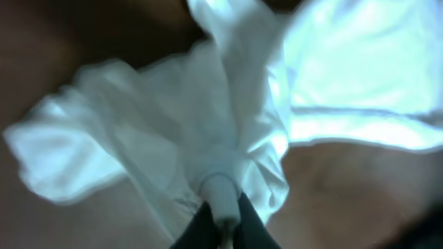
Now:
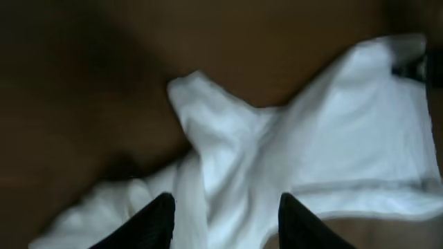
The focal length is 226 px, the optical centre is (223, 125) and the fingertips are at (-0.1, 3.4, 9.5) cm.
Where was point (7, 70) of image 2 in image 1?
out of view
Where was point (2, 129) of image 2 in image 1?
out of view
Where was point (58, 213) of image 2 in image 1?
[35, 101]
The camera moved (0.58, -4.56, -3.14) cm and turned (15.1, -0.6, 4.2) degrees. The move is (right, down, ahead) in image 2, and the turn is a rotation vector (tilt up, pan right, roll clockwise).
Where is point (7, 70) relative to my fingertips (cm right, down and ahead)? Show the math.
Match in image 1: out of view, so can't triangulate
Depth ≈ 22.5 cm
Right of the camera ≈ -21.8 cm
Down from the camera ≈ -5.6 cm
Offset = (right, down, depth) − fingertips = (-21.8, -5.6, 22.5) − (-0.1, 3.4, 9.5) = (-21.7, -9.0, 13.0) cm
Between the fingers? no
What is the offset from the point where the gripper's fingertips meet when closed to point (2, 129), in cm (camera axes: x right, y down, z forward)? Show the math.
Match in image 1: out of view, so can't triangulate
Depth ≈ 21.6 cm
Right of the camera ≈ -21.5 cm
Down from the camera ≈ 0.4 cm
Offset = (right, down, depth) − fingertips = (-21.5, 0.4, 21.6) − (-0.1, 3.4, 9.5) = (-21.4, -3.0, 12.1) cm
Between the fingers? no
